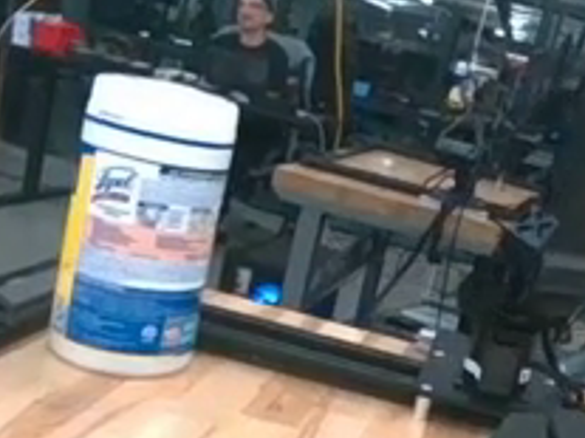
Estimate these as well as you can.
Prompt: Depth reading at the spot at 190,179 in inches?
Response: Approximately 27.4 inches

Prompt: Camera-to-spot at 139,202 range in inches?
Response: Approximately 27.0 inches

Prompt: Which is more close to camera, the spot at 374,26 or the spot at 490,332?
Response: The spot at 490,332

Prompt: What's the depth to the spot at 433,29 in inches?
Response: Approximately 191.0 inches

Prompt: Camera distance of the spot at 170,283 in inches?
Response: Approximately 27.9 inches

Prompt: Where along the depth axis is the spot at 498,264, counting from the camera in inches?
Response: Approximately 29.9 inches

